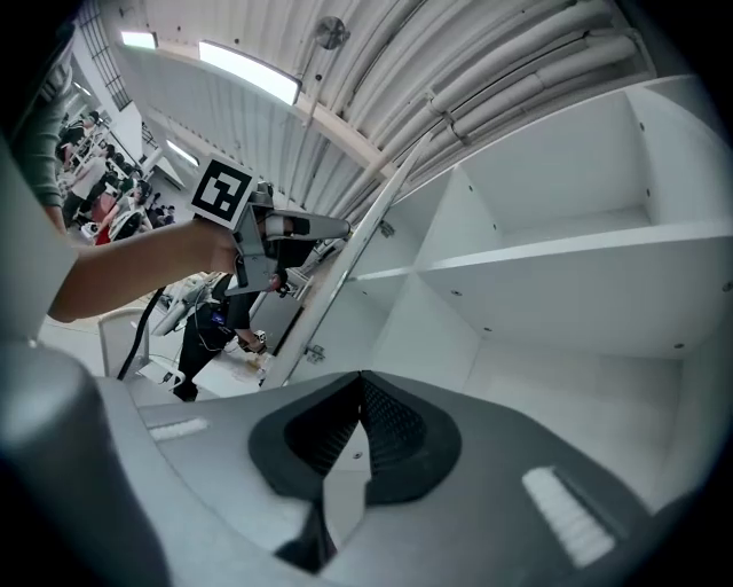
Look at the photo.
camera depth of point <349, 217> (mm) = 1905
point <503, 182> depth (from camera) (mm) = 313
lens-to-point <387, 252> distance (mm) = 572
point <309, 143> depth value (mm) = 1586
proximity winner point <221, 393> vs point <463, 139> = point <463, 139>
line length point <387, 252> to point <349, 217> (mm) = 1529
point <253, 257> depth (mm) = 186
